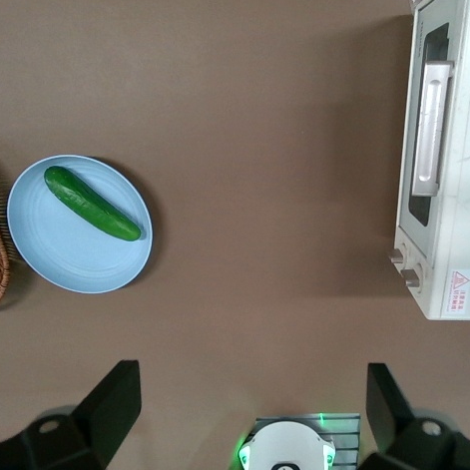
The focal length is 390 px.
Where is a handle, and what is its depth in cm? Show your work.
Position in the image: (436, 75)
Endpoints: (422, 196), (439, 61)
Size in pixels = sqrt((439 - 422)^2 + (196 - 61)^2) = 136 px
Physical size: about 13.3 cm
Distance = focal length * physical size / size in pixels = 390 * 13.3 / 136 = 38.1 cm
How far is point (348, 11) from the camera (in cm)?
52.4
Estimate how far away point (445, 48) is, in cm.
39.5
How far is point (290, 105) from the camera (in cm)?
56.2
